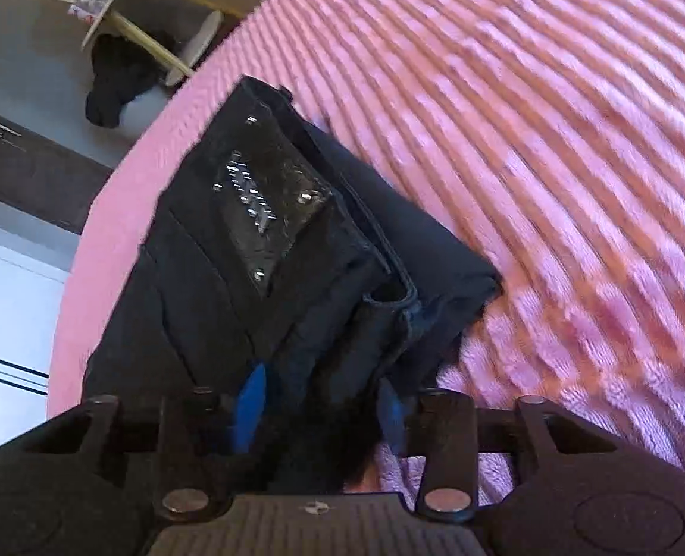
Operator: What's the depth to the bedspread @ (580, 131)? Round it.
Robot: 6 inches
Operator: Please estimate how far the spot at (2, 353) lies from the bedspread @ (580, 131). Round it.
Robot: 65 inches
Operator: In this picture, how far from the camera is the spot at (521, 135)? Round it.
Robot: 7 inches
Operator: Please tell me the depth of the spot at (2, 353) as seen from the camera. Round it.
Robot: 47 inches
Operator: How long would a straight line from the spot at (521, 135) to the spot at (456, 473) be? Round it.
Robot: 6 inches
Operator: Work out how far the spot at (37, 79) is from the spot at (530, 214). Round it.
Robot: 106 inches
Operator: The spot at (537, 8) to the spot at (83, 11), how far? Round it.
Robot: 68 inches
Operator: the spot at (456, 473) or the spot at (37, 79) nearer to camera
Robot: the spot at (456, 473)
